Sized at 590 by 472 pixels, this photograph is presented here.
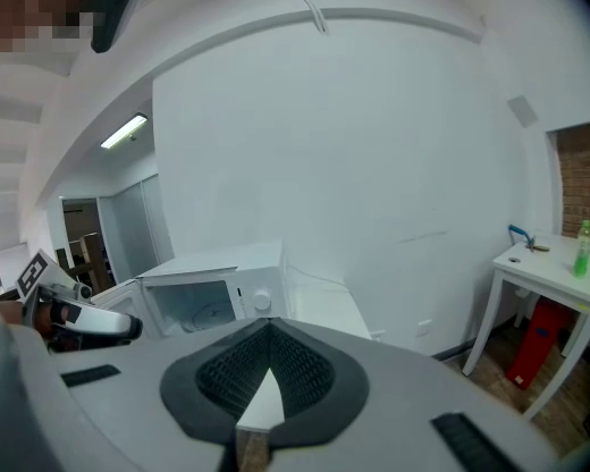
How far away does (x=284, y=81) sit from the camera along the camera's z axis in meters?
0.658

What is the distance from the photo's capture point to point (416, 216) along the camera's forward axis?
0.735m

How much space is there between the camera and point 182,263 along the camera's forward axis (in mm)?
488

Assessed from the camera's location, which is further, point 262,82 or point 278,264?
point 262,82

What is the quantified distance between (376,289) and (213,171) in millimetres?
966

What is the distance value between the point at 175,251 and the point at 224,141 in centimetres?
64.2

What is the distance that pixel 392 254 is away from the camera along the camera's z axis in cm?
76.7

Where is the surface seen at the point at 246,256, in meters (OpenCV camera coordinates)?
(-0.136, 0.060, 0.475)

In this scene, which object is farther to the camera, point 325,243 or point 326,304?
point 325,243

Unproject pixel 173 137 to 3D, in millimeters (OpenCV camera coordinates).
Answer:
(-641, -539, 721)

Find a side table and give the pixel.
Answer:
[546, 275]

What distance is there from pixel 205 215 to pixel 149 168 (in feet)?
11.245

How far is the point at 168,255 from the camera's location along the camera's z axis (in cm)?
312.2

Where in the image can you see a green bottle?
(586, 247)

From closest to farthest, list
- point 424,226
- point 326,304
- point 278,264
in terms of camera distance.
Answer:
1. point 278,264
2. point 326,304
3. point 424,226

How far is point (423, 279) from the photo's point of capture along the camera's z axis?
0.779 m

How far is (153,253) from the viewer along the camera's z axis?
3.137 meters

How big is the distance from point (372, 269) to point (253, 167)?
720 millimetres

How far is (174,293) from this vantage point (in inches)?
21.50
